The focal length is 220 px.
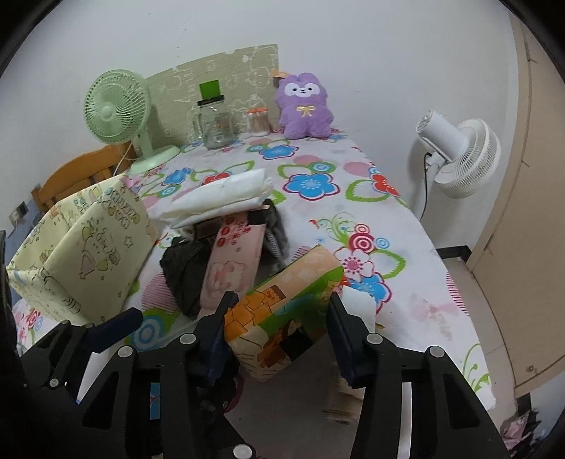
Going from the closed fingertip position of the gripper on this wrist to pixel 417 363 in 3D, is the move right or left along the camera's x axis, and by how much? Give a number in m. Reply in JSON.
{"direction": "right", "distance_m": 0.052}

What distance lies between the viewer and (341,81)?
0.51m

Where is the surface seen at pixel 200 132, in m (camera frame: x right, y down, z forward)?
(-0.265, -0.362, 0.620)

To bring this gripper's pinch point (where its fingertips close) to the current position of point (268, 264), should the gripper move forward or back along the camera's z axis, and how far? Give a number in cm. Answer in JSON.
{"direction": "forward", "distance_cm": 6.5}

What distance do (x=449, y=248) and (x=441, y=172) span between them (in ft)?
2.38

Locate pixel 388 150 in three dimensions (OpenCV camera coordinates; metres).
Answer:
(0.378, -0.321, 0.649)

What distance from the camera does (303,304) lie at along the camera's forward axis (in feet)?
0.33

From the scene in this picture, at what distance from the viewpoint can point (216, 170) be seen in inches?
15.84

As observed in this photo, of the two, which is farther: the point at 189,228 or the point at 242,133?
the point at 242,133

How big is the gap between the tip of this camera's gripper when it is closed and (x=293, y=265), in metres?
0.03

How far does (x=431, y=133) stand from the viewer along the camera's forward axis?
0.45 m

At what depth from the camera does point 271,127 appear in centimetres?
60.9

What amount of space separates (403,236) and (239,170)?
30.2 centimetres

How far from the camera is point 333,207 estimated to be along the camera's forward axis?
263 mm

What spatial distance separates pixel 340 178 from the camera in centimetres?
32.0

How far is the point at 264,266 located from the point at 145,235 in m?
0.16

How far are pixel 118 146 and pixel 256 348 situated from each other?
850 mm

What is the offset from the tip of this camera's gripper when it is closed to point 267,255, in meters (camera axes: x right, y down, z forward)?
(-0.012, -0.025, 0.057)

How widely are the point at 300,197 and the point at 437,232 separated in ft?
3.28

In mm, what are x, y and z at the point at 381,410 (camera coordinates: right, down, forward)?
(28, 47, 42)

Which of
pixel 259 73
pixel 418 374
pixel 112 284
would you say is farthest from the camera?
pixel 259 73

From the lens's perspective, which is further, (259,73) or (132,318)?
(259,73)

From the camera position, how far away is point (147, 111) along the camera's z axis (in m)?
0.40

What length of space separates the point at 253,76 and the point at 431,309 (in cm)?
68.9

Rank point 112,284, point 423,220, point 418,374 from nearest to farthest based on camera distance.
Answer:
point 418,374 < point 112,284 < point 423,220

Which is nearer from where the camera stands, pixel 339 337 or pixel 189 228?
pixel 339 337

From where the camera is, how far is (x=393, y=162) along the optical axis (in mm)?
677
